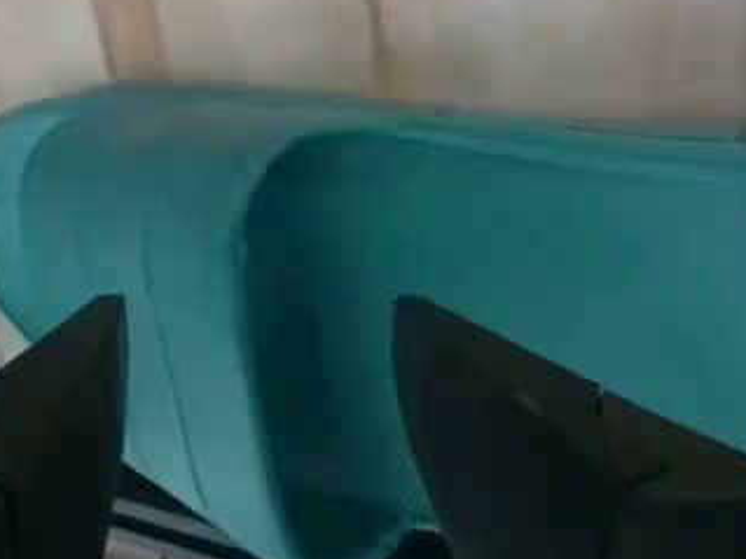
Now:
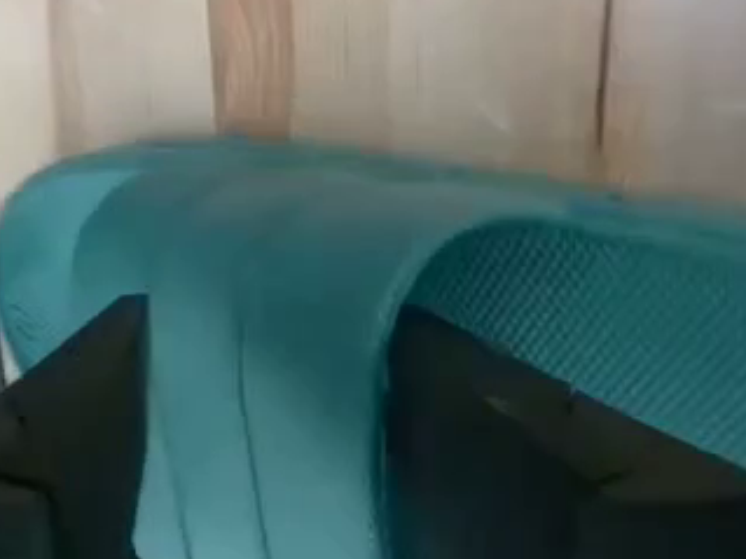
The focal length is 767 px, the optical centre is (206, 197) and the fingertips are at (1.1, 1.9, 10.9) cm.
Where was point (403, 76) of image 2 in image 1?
[243, 36]
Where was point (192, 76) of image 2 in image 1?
[87, 53]
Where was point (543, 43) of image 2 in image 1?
out of view
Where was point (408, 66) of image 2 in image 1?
[244, 28]
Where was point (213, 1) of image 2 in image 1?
out of view
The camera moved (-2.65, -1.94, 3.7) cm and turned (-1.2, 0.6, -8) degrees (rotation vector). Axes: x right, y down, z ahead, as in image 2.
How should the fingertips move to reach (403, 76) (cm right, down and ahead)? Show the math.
In image 1: (243, 36)
Lens distortion: small
Without the rotation = (243, 36) rotated by (1.2, -0.6, 8) degrees = (258, 26)
Shift in x = 258 - 403 = -145 px
Pixels from centre = 258 - 206 = 52 px
Depth = (focal length · move right - pixels from centre · move ahead) / shift = (767 · (-2.65) - 52 · 3.7) / (-145) = (-2032.55 - 192.4) / (-145) = -2224.95 / (-145) = 15.3 cm
Right of the camera = (x - centre x) · depth / focal length = (403 - 206) · 15.3 / 767 = 3.9 cm
Down from the camera = (y - centre y) · depth / focal length = (76 - 197) · 15.3 / 767 = -2.4 cm
From the fingertips = (right, down, depth) - fingertips = (3.9, -2.4, 15.3) - (1.1, 1.9, 10.9) = (2.8, -4.3, 4.4) cm
Would the fingertips close on that exact spot? no
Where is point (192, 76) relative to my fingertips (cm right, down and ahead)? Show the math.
In image 1: (87, 53)
Lens distortion: small
Without the rotation = (87, 53) rotated by (1.2, -0.6, 8) degrees = (101, 20)
Shift in x = 101 - 192 = -91 px
Pixels from centre = 101 - 206 = -105 px
Depth = (focal length · move right - pixels from centre · move ahead) / shift = (767 · (-2.65) - (-105) · 3.7) / (-91) = (-2032.55 - (-388.5)) / (-91) = -1644.05 / (-91) = 18.1 cm
Right of the camera = (x - centre x) · depth / focal length = (192 - 206) · 18.1 / 767 = -0.3 cm
Down from the camera = (y - centre y) · depth / focal length = (76 - 197) · 18.1 / 767 = -2.9 cm
From the fingertips = (right, down, depth) - fingertips = (-0.3, -2.9, 18.1) - (1.1, 1.9, 10.9) = (-1.4, -4.8, 7.2) cm
Would the fingertips close on that exact spot? no
